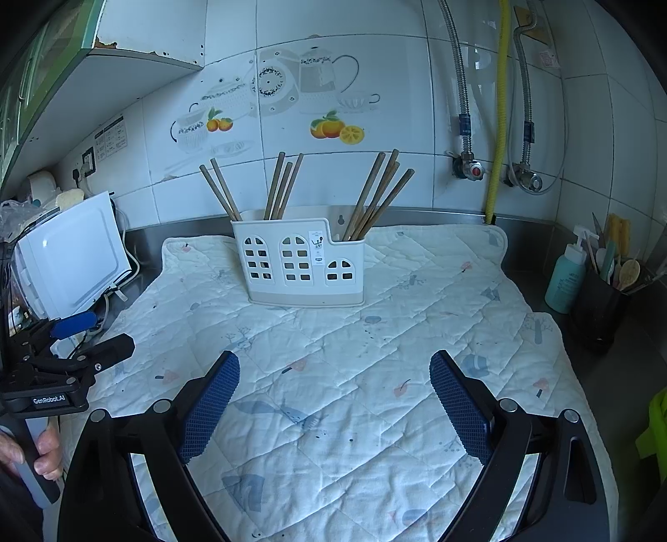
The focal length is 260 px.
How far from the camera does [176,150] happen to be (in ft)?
1.48

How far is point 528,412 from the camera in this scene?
0.631 feet

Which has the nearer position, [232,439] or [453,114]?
[232,439]

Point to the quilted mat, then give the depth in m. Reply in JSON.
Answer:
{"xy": [334, 375], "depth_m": 0.281}

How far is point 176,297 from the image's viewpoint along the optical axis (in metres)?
0.44

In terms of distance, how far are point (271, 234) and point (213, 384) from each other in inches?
11.44

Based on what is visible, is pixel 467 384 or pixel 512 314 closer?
pixel 467 384

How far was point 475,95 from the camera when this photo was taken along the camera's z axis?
0.33 metres

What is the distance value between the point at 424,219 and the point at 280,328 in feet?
1.07

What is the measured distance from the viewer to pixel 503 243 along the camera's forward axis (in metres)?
0.44

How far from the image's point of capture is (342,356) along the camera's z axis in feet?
1.01

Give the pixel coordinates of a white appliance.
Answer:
(71, 254)

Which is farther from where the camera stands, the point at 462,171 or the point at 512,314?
the point at 462,171

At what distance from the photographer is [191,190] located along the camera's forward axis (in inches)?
19.81

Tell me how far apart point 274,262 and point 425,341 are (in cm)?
23.9

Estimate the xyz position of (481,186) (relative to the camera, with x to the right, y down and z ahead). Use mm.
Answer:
(296, -195, 422)

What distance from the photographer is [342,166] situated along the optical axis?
450 mm

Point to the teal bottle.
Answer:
[565,279]

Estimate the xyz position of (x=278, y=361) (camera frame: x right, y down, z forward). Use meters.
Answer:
(-0.067, 0.096, 0.303)

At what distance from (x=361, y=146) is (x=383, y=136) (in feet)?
0.15

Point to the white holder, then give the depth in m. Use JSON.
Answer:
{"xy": [300, 267], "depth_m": 0.367}
